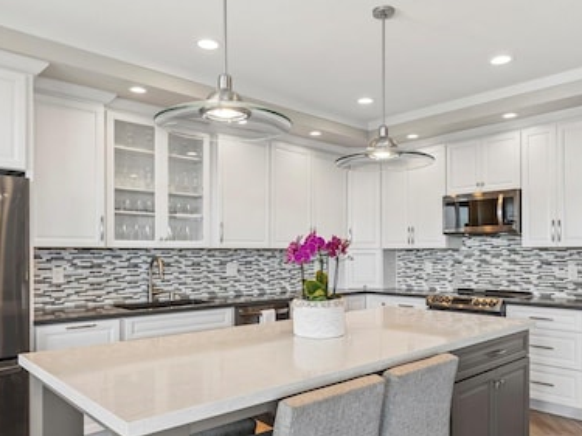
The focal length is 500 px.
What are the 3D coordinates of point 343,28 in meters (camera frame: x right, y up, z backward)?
(0.33, 1.14, -3.11)

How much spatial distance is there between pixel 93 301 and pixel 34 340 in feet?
2.74

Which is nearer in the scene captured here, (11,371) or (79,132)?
(11,371)

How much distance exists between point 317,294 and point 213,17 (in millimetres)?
1747

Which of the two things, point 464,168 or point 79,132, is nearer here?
point 79,132

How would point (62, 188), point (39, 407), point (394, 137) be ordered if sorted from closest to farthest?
point (39, 407) < point (62, 188) < point (394, 137)

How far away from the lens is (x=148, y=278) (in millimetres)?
4255

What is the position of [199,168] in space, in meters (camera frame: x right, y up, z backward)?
(-0.79, 0.42, -4.42)

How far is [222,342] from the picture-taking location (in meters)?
2.25

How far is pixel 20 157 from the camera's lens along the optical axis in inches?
120

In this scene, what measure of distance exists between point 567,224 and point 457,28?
6.47ft

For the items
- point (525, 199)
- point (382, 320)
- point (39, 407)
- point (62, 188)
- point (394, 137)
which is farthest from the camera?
point (394, 137)

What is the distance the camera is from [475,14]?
292 centimetres

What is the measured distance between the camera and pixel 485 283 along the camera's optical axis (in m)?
4.83

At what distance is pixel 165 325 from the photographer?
369 centimetres

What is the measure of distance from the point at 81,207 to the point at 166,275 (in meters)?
1.02

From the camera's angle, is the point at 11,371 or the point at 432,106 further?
the point at 432,106

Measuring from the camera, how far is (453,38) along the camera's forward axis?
3.23m

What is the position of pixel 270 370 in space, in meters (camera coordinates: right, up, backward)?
(-0.07, -0.53, -1.69)

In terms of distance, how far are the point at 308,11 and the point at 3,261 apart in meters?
2.24

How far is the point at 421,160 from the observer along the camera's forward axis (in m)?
2.81

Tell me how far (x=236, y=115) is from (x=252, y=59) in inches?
67.8

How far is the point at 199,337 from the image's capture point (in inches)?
92.8
